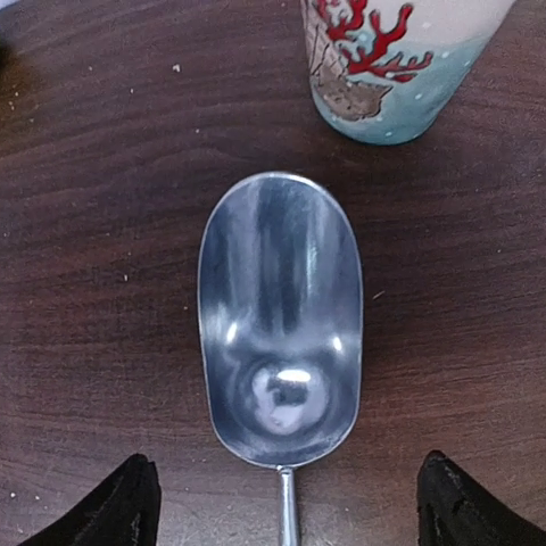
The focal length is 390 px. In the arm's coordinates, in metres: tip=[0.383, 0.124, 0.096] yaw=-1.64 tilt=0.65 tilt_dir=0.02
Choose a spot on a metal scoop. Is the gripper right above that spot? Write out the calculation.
Metal scoop: at (280, 278)
Going straight down, the gripper lands at: (297, 433)
Gap right in the picture ~ -0.003 m
Gap up in the picture ~ 0.061 m
Picture right, in the arm's axes = (cos(yaw), sin(yaw)) = (cos(-1.64), sin(-1.64)) = (-0.069, -0.998)
Picture up, in the arm's axes = (-sin(yaw), cos(yaw)) = (0.998, -0.069)
Move = gap right * picture right + gap up * picture up = -0.003 * (-0.069, -0.998) + 0.061 * (0.998, -0.069) = (0.061, -0.001) m
Goal = tip + move = (0.383, 0.124) + (0.061, -0.001) = (0.444, 0.123) m
Length of the move = sqrt(0.061**2 + (-0.001)**2) = 0.061 m
Lined up (within 0.02 m)? 0.061 >= 0.02, so no
